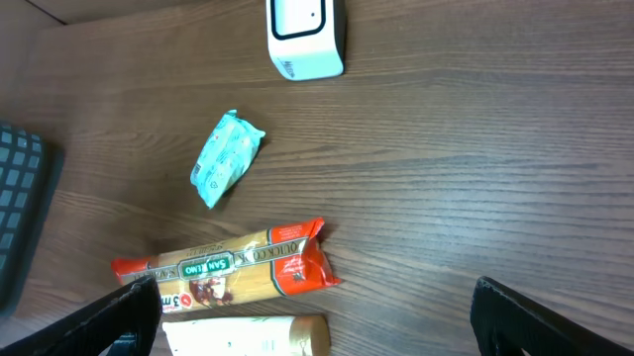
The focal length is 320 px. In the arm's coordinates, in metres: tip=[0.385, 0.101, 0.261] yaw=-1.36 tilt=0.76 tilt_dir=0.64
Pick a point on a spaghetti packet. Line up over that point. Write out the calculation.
Spaghetti packet: pixel (264, 265)
Spot straight below the gripper: (409, 267)
Error right in the picture ≈ -0.151 m
Error up in the picture ≈ 0.002 m
Picture right, in the arm's axes = (cos(yaw), sin(yaw)) = (cos(-1.36), sin(-1.36)) = (0.209, -0.978)
Picture up, in the arm's axes = (-sin(yaw), cos(yaw)) = (0.978, 0.209)
Move = error right × picture right + error up × picture up = -0.151 × (0.209, -0.978) + 0.002 × (0.978, 0.209) = (-0.030, 0.148) m
Goal = tip + move = (0.385, 0.101) + (-0.030, 0.148) = (0.355, 0.249) m
Distance to move = √((-0.030)² + 0.148²) = 0.151 m
Lined up already (within 0.02 m)? 0.151 ≥ 0.02, so no
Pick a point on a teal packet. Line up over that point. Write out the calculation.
Teal packet: pixel (230, 149)
Spot straight below the gripper: (409, 267)
Error right in the picture ≈ -0.223 m
Error up in the picture ≈ 0.151 m
Picture right, in the arm's axes = (cos(yaw), sin(yaw)) = (cos(-1.36), sin(-1.36)) = (0.209, -0.978)
Picture up, in the arm's axes = (-sin(yaw), cos(yaw)) = (0.978, 0.209)
Move = error right × picture right + error up × picture up = -0.223 × (0.209, -0.978) + 0.151 × (0.978, 0.209) = (0.101, 0.250) m
Goal = tip + move = (0.385, 0.101) + (0.101, 0.250) = (0.486, 0.351) m
Distance to move = √(0.101² + 0.250²) = 0.270 m
Lined up already (within 0.02 m)? 0.270 ≥ 0.02, so no
